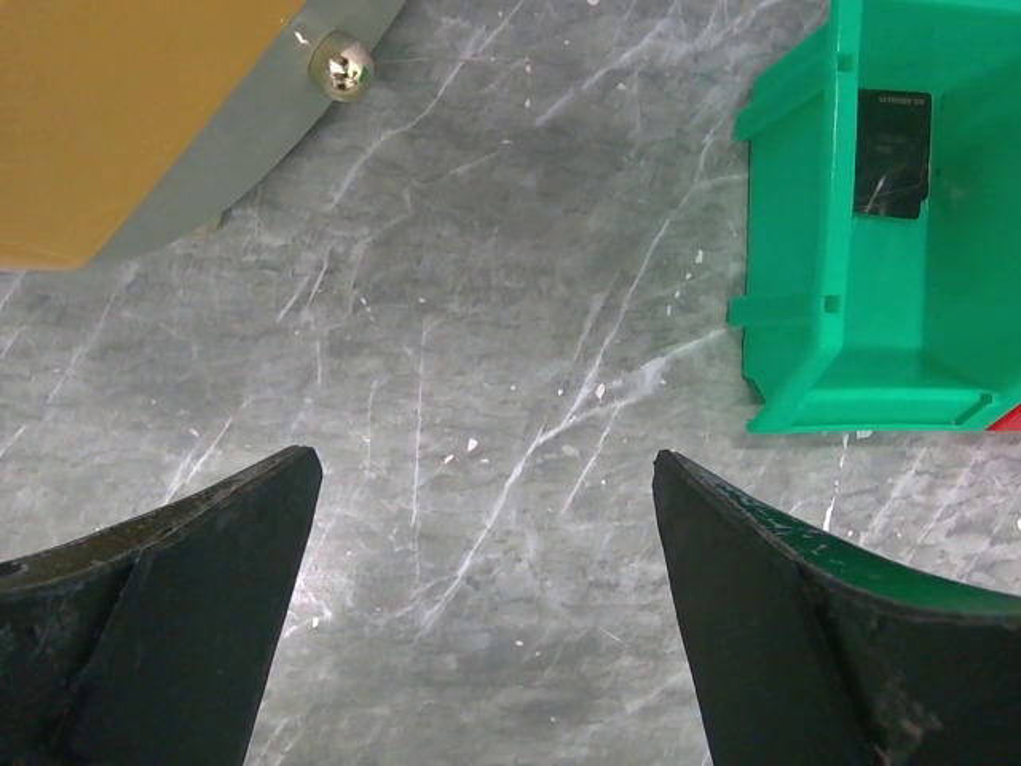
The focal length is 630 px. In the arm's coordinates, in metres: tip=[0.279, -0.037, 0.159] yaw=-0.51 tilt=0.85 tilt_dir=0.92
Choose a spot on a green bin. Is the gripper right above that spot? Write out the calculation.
Green bin: at (878, 315)
Where the gripper would land: (468, 417)
Gap right in the image ≈ 0.213 m
Gap up in the image ≈ 0.050 m
Image right, in the arm's axes = (cos(yaw), sin(yaw)) = (cos(-0.51), sin(-0.51)) = (0.873, -0.488)
Image up, in the arm's axes = (-sin(yaw), cos(yaw)) = (0.488, 0.873)
Move = gap right × image right + gap up × image up = 0.213 × (0.873, -0.488) + 0.050 × (0.488, 0.873) = (0.210, -0.060) m
Target = tip + move = (0.279, -0.037) + (0.210, -0.060) = (0.489, -0.097) m
Length of the move = √(0.210² + (-0.060)²) = 0.218 m
Lined up (within 0.02 m)? 0.218 ≥ 0.02, so no
